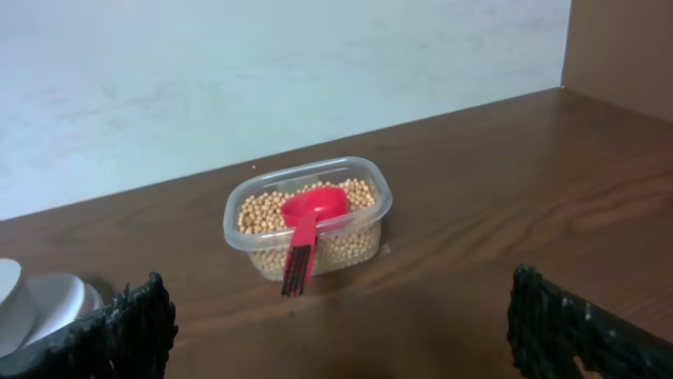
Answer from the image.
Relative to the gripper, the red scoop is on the left.
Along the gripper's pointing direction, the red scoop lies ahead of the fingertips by 9.4 inches.
